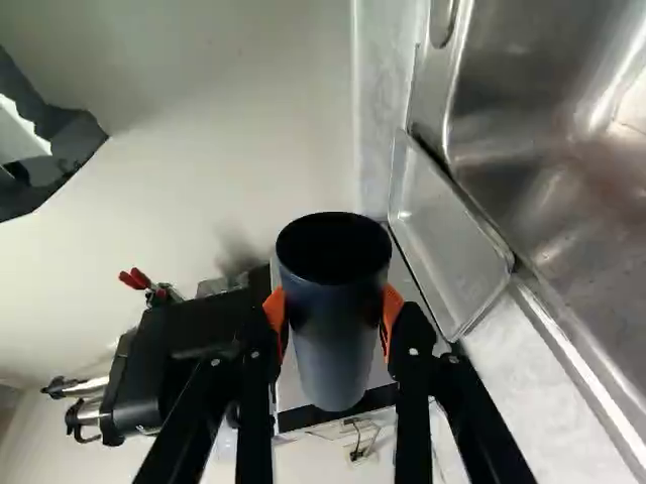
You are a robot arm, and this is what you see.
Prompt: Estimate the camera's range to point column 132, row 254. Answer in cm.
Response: 61.1

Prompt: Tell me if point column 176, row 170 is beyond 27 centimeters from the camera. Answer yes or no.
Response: Yes

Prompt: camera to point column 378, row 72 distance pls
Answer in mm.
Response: 385

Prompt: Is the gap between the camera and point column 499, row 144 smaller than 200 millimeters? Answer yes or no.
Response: No

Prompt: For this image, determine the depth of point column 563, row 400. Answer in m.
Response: 0.230

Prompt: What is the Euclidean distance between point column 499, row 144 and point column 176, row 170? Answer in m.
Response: 0.562

